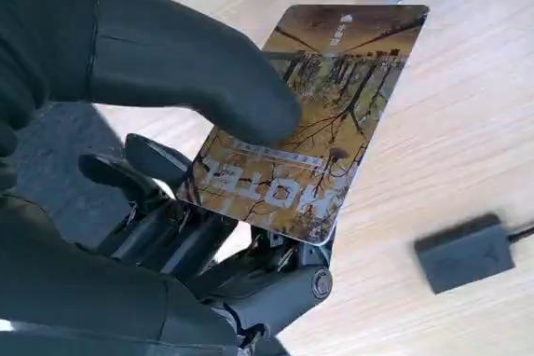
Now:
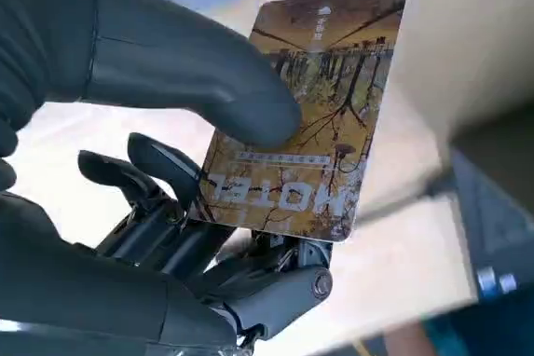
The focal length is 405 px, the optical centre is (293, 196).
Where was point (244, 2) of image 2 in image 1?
out of view
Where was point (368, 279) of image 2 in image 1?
out of view
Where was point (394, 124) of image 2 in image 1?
out of view
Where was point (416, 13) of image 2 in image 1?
out of view
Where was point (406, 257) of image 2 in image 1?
out of view
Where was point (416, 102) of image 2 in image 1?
out of view
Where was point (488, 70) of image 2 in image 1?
out of view
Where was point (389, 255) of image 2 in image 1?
out of view
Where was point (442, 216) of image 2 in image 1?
out of view
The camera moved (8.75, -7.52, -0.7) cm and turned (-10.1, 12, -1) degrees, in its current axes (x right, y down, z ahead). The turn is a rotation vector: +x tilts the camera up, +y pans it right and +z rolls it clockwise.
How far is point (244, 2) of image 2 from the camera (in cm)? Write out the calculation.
In image 1: out of view, so can't triangulate
Depth ≈ 22.7 cm
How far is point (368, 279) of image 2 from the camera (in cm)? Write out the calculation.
In image 1: out of view, so can't triangulate
Depth ≈ 41.7 cm
